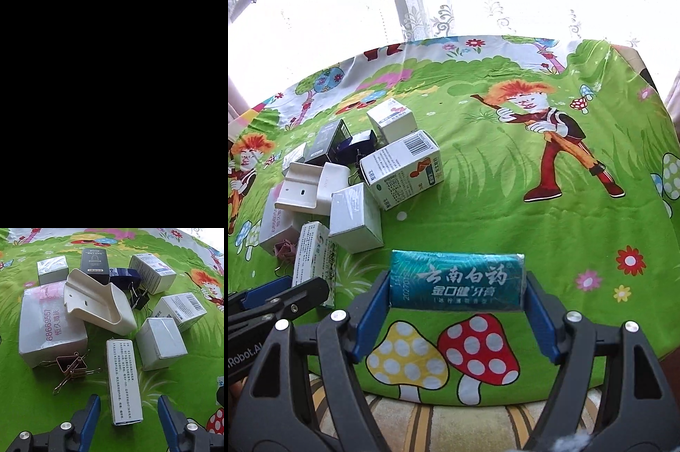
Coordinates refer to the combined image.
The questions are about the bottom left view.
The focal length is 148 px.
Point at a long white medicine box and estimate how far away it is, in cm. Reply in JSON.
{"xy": [124, 381], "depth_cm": 11.8}
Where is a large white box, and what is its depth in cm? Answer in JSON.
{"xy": [50, 323], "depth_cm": 12.0}
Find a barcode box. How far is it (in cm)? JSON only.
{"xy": [181, 311], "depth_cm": 15.9}
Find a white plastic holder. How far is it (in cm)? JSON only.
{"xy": [99, 303], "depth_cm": 15.9}
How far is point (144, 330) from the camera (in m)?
0.15
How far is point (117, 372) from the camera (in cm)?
12.0
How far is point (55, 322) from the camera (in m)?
0.12
